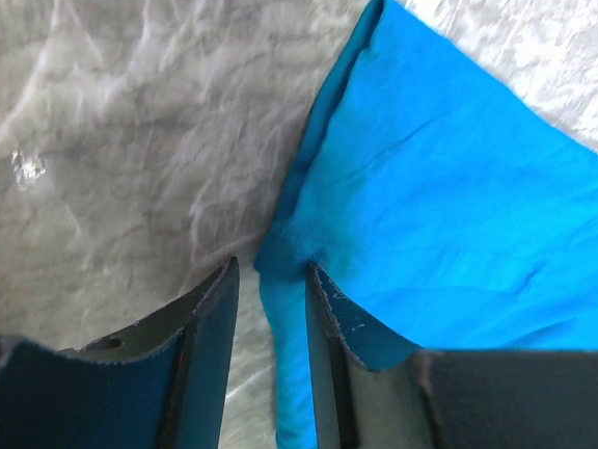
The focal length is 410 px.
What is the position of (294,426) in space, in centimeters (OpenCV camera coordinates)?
(-0.2, 10.1, 20.3)

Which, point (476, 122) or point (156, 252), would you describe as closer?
point (156, 252)

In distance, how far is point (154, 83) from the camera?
0.11m

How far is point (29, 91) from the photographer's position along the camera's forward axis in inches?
3.88

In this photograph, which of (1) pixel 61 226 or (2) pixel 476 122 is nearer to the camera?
(1) pixel 61 226

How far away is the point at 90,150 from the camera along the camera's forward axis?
0.366 feet

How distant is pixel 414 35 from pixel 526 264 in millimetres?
148

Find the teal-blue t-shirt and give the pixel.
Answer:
(434, 199)

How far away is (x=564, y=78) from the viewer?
16.9cm

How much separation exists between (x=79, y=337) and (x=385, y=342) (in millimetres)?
115

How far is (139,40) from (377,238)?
11.1 centimetres

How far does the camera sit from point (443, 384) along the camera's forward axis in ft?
0.11

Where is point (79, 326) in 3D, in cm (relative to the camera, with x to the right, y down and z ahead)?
(-7.7, 3.6, 13.9)

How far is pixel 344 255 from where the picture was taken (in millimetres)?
165

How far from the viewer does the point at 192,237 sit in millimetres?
138

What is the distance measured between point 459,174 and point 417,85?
0.05 m

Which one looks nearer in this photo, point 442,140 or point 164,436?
point 164,436

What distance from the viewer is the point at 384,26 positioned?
0.407 ft
